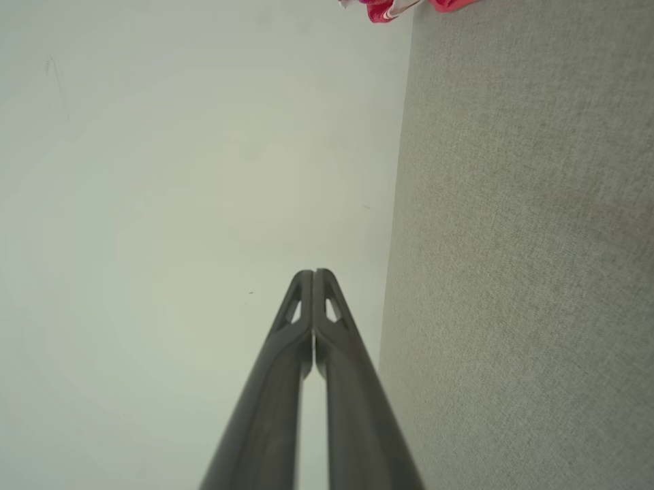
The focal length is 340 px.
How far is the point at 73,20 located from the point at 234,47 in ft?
0.739

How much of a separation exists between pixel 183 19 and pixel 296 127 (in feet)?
0.717

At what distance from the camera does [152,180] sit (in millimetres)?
569

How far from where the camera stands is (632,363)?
0.122m

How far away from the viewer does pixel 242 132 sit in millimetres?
562

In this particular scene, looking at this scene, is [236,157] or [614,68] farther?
[236,157]

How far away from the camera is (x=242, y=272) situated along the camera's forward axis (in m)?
0.640

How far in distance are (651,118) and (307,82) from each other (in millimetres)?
505

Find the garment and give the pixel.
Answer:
(397, 5)

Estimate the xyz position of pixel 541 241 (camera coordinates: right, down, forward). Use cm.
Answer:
(10.9, -0.2, 16.8)

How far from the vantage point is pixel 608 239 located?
133 millimetres

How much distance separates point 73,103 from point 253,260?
370 millimetres

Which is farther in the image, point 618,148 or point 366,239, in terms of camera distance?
point 366,239

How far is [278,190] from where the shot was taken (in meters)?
0.600

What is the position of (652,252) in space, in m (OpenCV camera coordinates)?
(0.117, 0.003, 0.116)

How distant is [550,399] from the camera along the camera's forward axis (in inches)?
6.27

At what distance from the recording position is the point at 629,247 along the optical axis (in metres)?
0.125
